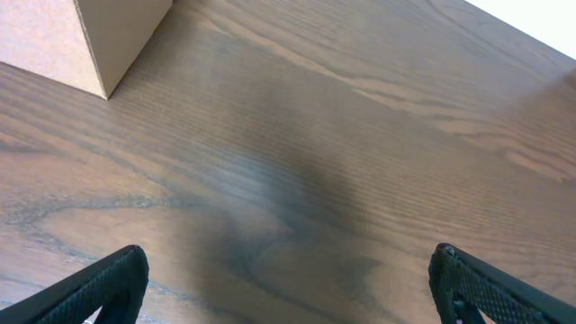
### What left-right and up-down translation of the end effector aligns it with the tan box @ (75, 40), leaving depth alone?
5.3 in to the left and 2.5 in up, roughly.

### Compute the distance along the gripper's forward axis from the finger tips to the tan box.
About 5.0 in, forward only.

